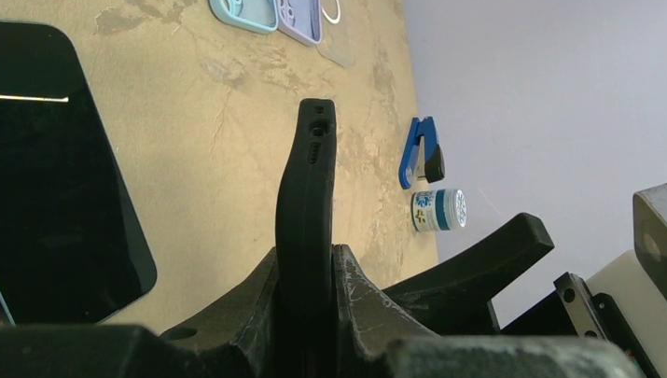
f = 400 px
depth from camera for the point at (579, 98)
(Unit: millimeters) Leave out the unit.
620

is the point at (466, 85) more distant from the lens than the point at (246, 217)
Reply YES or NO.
YES

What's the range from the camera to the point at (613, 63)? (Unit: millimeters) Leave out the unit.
594

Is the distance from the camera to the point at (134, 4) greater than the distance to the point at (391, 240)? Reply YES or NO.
NO

